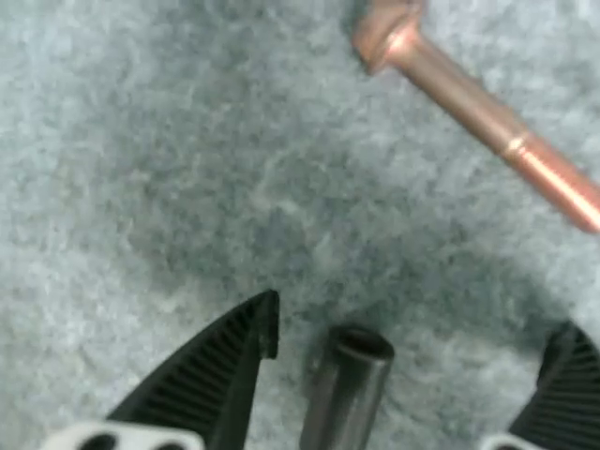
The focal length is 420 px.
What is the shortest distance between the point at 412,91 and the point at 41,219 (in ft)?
0.352

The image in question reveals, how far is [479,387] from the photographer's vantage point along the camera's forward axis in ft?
0.333

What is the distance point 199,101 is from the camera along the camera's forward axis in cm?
10.7

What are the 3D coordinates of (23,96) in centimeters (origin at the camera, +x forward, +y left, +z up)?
(11.7, 8.0, 3.6)

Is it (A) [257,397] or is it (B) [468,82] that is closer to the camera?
(B) [468,82]

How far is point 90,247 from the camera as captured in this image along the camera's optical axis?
12.0 centimetres

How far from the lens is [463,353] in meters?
0.101

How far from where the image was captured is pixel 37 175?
0.120m

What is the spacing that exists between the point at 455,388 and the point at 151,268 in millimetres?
84

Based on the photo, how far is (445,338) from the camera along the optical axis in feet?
0.335

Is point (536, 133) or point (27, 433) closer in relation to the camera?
point (536, 133)

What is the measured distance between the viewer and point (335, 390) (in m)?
0.101

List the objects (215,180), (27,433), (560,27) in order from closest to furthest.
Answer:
(560,27)
(215,180)
(27,433)

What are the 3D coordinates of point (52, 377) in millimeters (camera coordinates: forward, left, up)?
(128, 78, -46)

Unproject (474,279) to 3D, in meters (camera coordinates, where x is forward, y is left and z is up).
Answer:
(0.099, -0.038, -0.013)

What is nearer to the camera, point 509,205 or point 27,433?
point 509,205

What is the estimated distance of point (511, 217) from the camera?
0.096m

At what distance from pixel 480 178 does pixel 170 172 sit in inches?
3.04

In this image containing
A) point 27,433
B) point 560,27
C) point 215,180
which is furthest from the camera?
point 27,433

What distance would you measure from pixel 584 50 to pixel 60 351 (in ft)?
0.510

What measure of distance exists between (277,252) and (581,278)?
7.0 centimetres

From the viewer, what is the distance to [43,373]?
0.421 ft

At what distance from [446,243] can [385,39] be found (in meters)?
0.047
